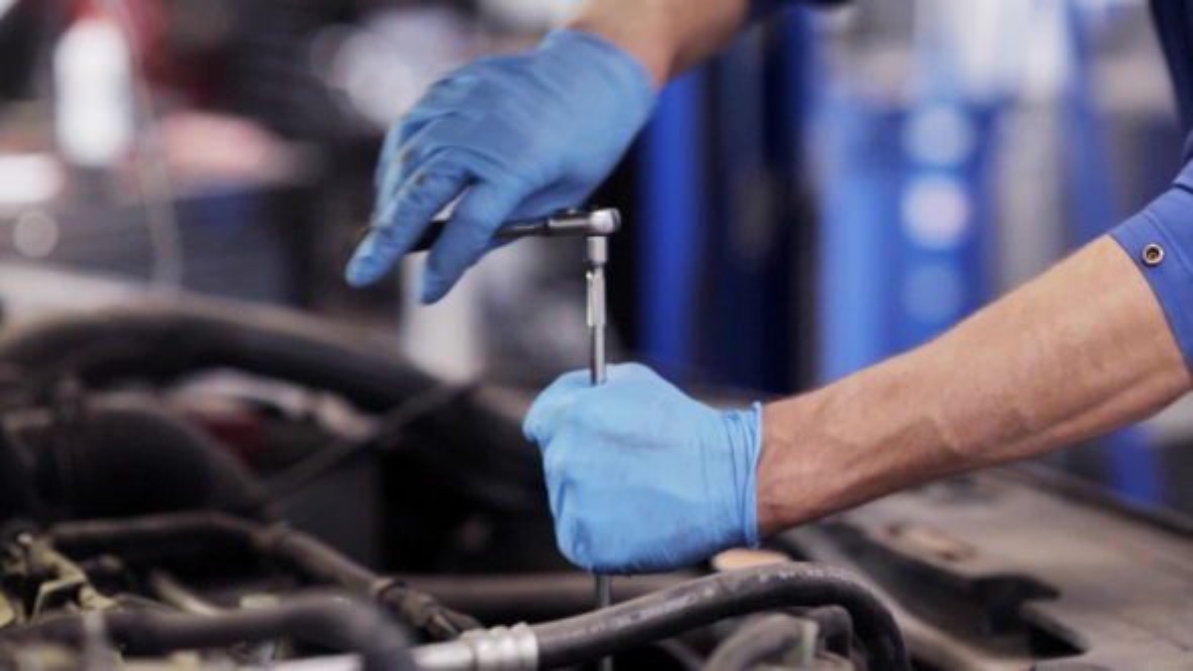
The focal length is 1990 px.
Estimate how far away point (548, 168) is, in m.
1.10
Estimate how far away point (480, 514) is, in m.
1.35
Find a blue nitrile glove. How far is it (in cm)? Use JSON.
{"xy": [502, 152], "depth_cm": 107.7}
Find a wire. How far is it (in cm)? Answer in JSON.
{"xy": [364, 443], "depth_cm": 130.5}
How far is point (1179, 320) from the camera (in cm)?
92.5
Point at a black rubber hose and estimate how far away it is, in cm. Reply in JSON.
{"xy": [255, 542], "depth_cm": 114.9}
